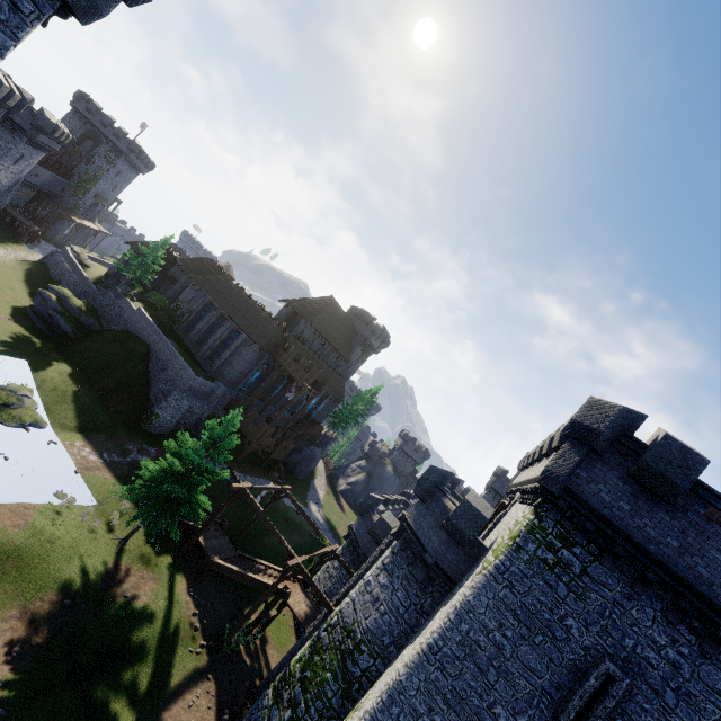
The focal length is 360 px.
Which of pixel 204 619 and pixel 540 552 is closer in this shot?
pixel 540 552

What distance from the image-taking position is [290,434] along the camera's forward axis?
49.1 m

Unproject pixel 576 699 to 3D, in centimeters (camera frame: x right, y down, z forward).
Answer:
(654, 1026, 1093)

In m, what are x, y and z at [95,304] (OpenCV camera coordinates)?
(-31.90, -6.70, 43.34)

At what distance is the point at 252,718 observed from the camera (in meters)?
18.7

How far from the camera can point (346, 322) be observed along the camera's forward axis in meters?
60.4

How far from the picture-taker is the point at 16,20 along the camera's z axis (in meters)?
9.19

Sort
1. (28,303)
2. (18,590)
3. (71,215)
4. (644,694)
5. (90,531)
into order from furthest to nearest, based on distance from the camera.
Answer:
(71,215), (28,303), (90,531), (18,590), (644,694)

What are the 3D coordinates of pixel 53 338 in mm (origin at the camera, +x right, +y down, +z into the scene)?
(-32280, -2310, 37906)

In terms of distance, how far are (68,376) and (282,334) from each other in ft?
68.5

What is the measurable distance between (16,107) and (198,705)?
4765 centimetres

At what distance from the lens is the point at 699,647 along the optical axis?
418 inches

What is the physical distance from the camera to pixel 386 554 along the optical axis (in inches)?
772

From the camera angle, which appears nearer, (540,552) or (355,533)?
(540,552)

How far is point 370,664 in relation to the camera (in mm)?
16641

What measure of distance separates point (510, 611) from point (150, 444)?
3088 cm

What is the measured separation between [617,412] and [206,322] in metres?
41.7

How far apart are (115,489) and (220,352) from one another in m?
19.0

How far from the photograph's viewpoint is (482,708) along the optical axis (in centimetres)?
1168

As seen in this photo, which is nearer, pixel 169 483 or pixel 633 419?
pixel 633 419

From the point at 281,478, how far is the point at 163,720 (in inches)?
1391

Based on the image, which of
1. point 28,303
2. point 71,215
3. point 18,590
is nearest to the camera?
point 18,590

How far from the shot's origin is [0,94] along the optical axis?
2816 cm
